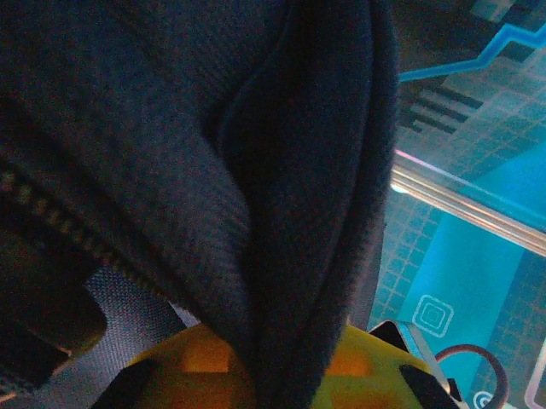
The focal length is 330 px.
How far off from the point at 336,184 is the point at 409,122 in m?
0.62

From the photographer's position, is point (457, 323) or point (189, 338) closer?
point (189, 338)

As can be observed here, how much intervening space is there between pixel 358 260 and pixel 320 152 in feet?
0.08

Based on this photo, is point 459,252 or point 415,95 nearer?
point 415,95

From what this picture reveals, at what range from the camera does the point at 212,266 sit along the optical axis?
6.5 cm

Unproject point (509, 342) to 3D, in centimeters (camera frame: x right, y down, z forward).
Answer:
(51.4, 30.2, 71.3)

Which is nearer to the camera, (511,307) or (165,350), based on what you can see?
(165,350)

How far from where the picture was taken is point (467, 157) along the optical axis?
0.63 meters

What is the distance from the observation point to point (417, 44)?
0.45m

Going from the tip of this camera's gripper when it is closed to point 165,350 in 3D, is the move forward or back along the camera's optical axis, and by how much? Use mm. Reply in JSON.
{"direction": "back", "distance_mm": 27}

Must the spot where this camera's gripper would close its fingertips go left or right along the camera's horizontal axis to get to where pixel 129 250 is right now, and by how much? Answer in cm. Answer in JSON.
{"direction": "left", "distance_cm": 2.7}

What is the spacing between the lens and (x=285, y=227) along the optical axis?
0.07 meters

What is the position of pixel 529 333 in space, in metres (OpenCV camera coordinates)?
(0.558, 0.282, 0.715)

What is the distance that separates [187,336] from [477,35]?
47.6cm

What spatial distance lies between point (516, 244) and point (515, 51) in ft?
1.76

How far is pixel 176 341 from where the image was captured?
0.227 ft

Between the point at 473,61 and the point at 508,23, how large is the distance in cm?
6.7

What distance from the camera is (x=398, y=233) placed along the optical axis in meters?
0.79

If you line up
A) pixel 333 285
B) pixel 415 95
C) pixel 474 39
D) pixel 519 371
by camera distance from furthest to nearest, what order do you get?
1. pixel 519 371
2. pixel 415 95
3. pixel 474 39
4. pixel 333 285

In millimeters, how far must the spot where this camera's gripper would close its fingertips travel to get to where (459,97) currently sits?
531

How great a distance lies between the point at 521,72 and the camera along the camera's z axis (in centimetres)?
41.0

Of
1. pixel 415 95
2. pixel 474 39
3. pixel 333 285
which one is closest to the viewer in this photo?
pixel 333 285

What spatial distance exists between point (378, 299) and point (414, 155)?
33.2 cm

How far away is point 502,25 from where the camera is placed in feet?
1.21

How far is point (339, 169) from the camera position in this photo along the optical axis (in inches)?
2.66

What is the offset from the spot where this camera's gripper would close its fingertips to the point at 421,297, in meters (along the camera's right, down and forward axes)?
(0.335, 0.179, 0.657)

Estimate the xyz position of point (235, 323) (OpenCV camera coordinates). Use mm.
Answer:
(-7, 24, 65)
